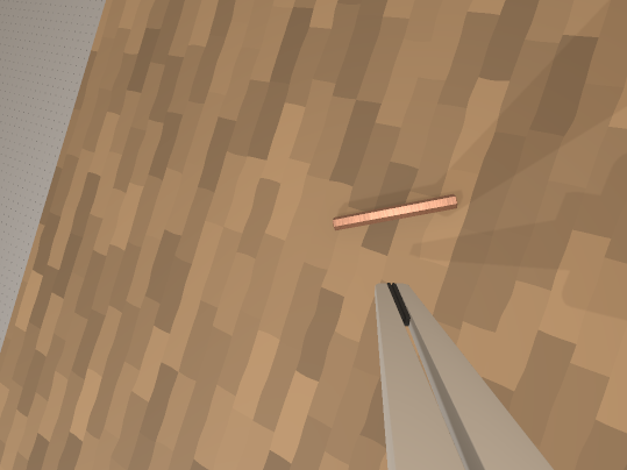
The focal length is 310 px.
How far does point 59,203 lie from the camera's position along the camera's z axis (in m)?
0.259

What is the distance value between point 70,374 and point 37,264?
9.7cm

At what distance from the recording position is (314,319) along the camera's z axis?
0.187 metres

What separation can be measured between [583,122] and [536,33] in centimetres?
5.3

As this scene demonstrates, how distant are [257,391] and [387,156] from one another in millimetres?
163

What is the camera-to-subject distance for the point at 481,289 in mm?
163

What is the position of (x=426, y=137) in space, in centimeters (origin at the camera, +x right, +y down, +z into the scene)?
(6.3, -5.4, 17.7)

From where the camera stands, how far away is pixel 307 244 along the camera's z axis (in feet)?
0.630

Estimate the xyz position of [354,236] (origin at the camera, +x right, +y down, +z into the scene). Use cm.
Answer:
(2.4, 0.1, 18.4)

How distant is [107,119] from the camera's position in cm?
25.0

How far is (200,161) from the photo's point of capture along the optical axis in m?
0.220

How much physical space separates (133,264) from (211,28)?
184 millimetres

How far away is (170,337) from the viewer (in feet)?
0.709

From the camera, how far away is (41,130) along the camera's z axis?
133.3 centimetres

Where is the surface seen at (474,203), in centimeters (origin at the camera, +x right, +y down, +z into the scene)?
(8.5, -1.7, 16.7)

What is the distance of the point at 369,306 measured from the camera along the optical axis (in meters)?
0.178

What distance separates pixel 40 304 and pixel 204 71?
0.770ft

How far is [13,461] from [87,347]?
0.410ft
